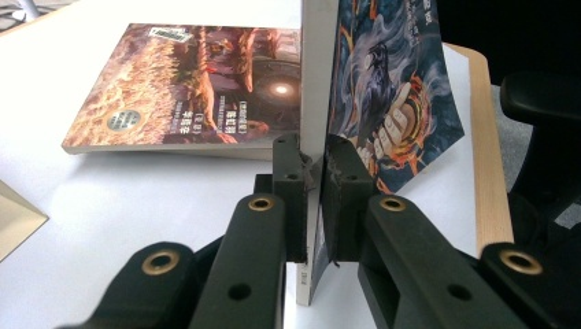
Operator: What depth would a depth sensor at the camera report for the spot at pixel column 195, row 114, in cm? Reply in plain English.
Robot: The spot at pixel column 195, row 114 lies at roughly 23.2 centimeters from the camera.
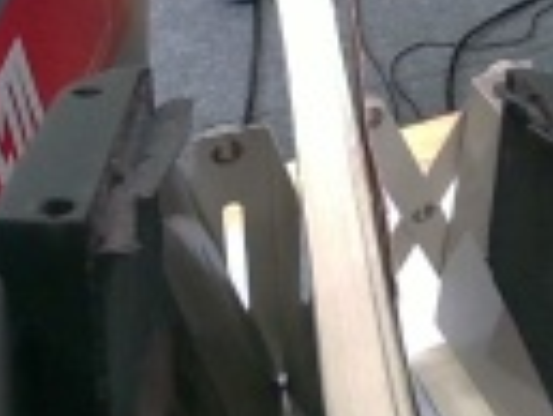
Operator: What depth would a depth sensor at the camera report for the spot at pixel column 392, row 165, in cm? Reply in plain English.
Robot: The spot at pixel column 392, row 165 lies at roughly 32.0 centimeters from the camera.
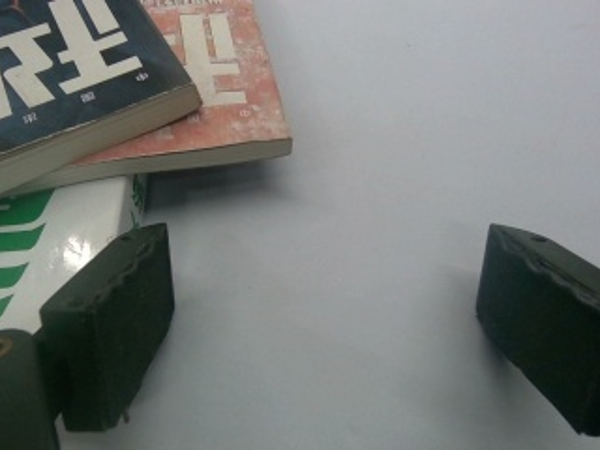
Operator: What depth would a depth sensor at the camera report for the spot at pixel column 334, row 295, in cm? Reply in plain English.
Robot: The spot at pixel column 334, row 295 lies at roughly 10.6 centimeters from the camera.
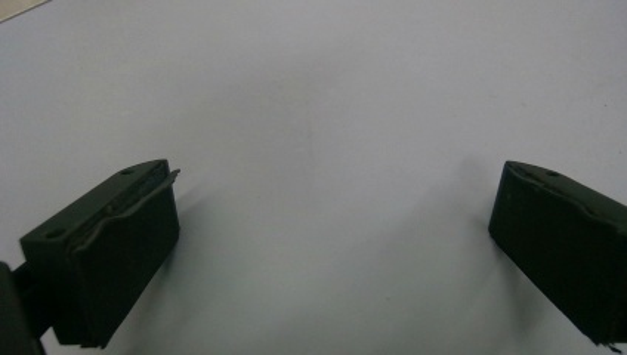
Operator: What depth would a depth sensor at the camera report for the spot at pixel column 297, row 234, in cm? Reply in plain English.
Robot: The spot at pixel column 297, row 234 lies at roughly 9.5 centimeters from the camera.
